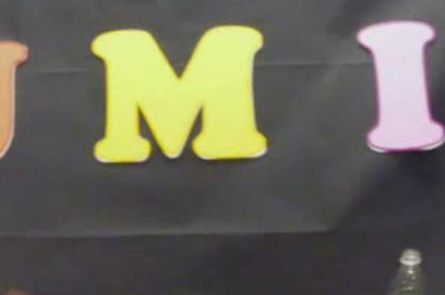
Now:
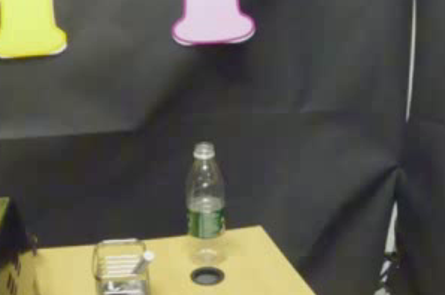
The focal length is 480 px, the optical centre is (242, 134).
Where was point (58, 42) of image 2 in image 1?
[259, 146]
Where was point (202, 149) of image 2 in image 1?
[408, 256]
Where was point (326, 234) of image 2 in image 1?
out of view
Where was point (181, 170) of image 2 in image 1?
[382, 273]
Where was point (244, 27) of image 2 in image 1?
[435, 134]
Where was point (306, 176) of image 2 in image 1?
out of view
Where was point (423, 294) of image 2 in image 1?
out of view
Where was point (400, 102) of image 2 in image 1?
out of view
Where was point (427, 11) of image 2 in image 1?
out of view
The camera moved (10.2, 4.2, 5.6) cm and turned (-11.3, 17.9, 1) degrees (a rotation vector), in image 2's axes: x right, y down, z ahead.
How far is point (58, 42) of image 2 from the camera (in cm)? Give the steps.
In image 1: (259, 146)
Lens distortion: too large to triangulate
Estimated depth ≈ 89.5 cm
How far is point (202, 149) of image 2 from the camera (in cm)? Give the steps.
In image 1: (408, 256)
Lens distortion: too large to triangulate
Estimated depth ≈ 77.1 cm
